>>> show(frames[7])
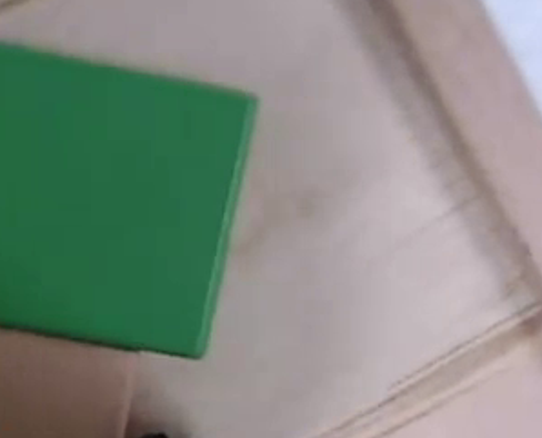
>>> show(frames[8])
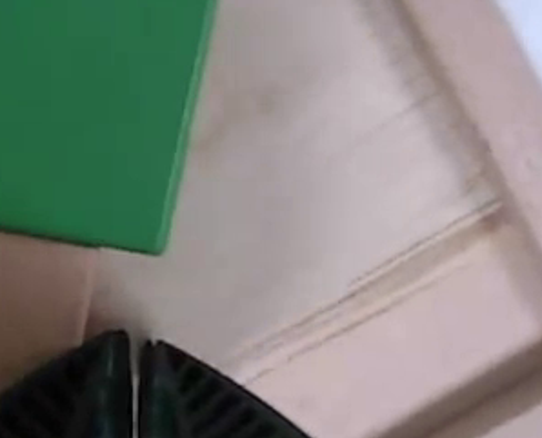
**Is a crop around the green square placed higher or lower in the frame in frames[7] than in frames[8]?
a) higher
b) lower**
b)

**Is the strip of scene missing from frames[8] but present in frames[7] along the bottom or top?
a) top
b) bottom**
a)

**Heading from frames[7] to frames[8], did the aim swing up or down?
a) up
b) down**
b)

